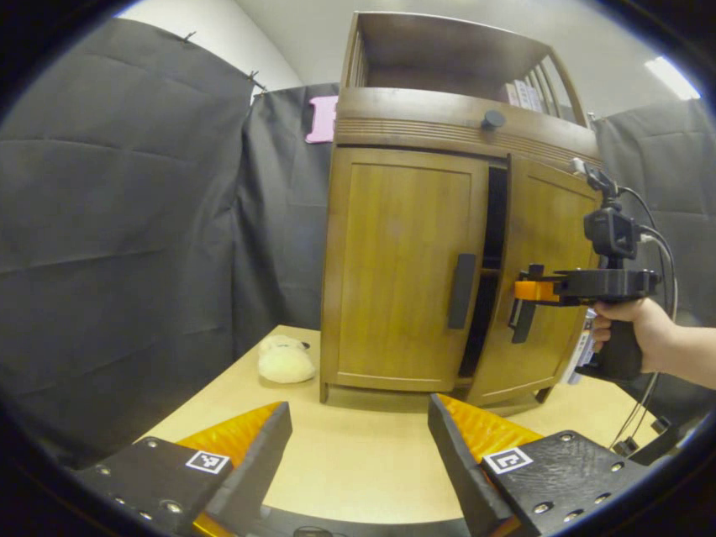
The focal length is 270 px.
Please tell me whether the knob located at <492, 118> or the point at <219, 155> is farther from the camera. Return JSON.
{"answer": "point at <219, 155>"}
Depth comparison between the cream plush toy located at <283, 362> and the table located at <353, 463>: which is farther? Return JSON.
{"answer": "cream plush toy"}
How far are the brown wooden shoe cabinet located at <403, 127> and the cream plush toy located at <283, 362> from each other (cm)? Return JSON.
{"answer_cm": 68.9}
